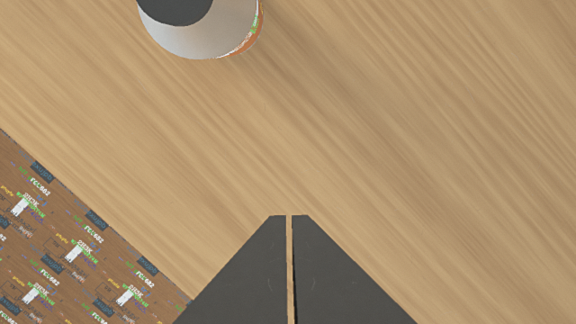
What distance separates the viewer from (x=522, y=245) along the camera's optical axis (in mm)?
384

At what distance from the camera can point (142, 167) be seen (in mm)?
364

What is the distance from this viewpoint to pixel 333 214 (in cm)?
37.6

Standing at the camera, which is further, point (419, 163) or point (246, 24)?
point (419, 163)

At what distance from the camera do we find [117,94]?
13.79 inches

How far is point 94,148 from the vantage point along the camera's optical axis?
0.360m

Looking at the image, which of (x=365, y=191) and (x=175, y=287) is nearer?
(x=365, y=191)

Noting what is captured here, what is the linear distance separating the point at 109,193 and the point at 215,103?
11.5 cm

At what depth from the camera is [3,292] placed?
141.8cm

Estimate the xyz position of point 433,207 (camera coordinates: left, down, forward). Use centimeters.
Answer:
(-12.1, 3.8, 37.5)

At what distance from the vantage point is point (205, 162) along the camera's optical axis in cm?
36.4

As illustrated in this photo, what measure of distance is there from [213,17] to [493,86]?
0.245 m

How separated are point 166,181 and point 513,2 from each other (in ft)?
0.988

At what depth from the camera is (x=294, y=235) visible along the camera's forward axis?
0.338ft

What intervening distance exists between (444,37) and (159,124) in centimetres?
22.9

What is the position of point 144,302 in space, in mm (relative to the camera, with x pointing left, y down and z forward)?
(455, 447, 1431)
